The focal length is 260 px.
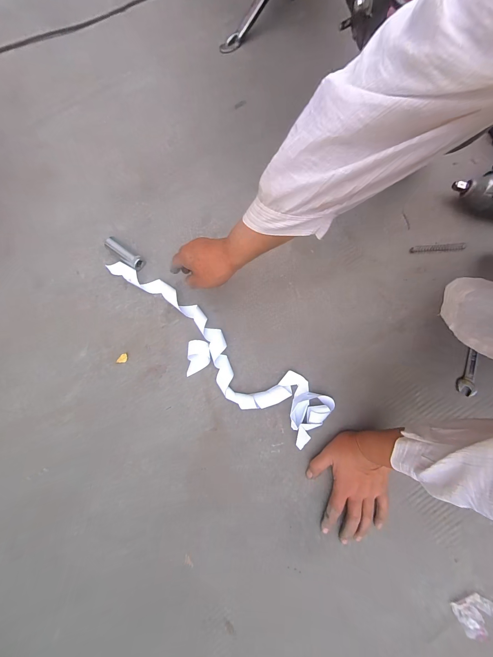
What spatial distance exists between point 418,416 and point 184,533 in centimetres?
44.1

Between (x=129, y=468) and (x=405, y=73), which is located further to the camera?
(x=129, y=468)

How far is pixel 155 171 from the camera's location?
1.821 ft

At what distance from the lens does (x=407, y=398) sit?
45.6 centimetres

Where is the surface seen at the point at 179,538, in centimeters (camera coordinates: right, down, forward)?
(-11.1, 34.7, 43.0)

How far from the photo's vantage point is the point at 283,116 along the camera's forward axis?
0.574 meters

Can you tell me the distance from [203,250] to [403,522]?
522 millimetres

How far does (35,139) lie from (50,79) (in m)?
0.164

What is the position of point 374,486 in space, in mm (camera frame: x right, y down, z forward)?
(196, 242, 400)

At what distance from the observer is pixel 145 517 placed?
0.442 meters

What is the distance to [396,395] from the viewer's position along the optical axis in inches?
18.04

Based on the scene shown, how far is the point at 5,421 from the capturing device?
0.473 m

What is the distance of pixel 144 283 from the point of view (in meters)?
0.505

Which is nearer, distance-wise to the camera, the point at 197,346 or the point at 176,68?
the point at 197,346

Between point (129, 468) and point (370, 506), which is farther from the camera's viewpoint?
point (129, 468)

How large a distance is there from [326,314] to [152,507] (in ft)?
1.496

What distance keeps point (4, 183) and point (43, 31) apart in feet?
1.355

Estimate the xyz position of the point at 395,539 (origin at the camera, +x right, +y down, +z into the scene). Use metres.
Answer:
(0.237, 0.335, 0.415)

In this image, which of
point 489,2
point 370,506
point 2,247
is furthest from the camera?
point 2,247

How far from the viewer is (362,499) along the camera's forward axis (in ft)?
1.320

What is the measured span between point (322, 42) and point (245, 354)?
2.347 ft

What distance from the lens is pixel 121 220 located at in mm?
533

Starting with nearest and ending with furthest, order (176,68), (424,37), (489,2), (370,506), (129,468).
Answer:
(489,2) < (424,37) < (370,506) < (129,468) < (176,68)
